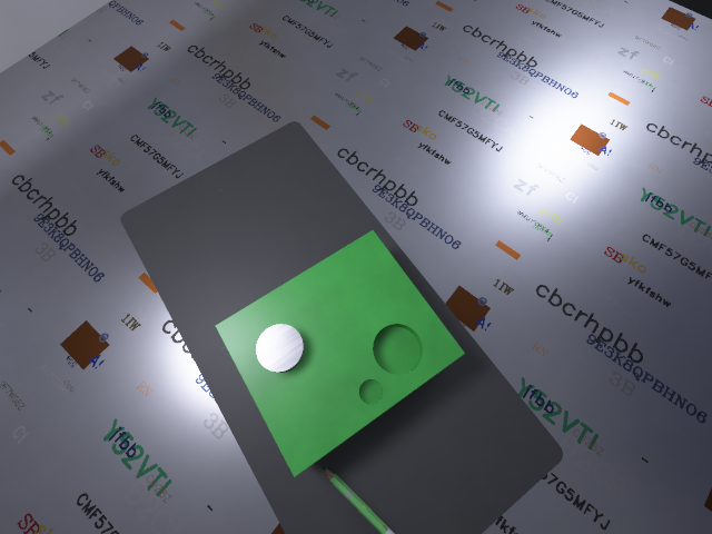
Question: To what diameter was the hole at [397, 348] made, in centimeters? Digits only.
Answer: 4

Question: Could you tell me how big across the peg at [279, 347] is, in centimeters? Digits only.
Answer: 4

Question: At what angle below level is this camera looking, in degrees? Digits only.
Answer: 71

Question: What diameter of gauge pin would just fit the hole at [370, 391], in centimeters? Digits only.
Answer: 2

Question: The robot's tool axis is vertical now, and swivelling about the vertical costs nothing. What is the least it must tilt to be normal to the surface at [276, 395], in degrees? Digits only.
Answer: 0

